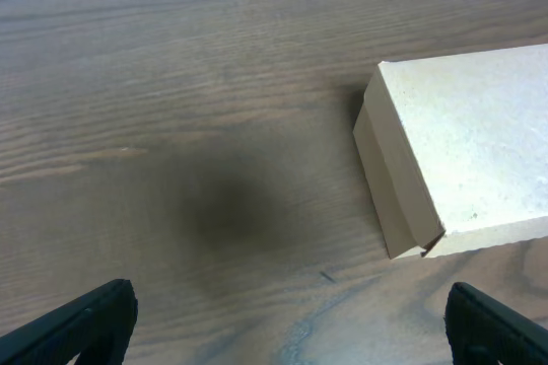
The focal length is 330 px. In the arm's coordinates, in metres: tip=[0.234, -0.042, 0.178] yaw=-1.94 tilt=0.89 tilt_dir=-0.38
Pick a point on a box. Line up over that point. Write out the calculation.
Box: at (481, 128)
Spot straight below the gripper: (279, 321)
Offset right in the image ≈ 0.136 m
Offset up in the image ≈ 0.122 m
Image right, in the arm's axes = (cos(yaw), sin(yaw)) = (cos(-1.94), sin(-1.94)) = (-0.361, -0.933)
Image up, in the arm's axes = (-sin(yaw), cos(yaw)) = (0.933, -0.361)
Move = offset right * image right + offset up * image up = 0.136 * (-0.361, -0.933) + 0.122 * (0.933, -0.361) = (0.065, -0.171) m
Target = tip + move = (0.234, -0.042) + (0.065, -0.171) = (0.299, -0.213) m
Length of the move = sqrt(0.065^2 + (-0.171)^2) = 0.183 m
Lined up to begin with (within 0.02 m)? 0.183 >= 0.02, so no
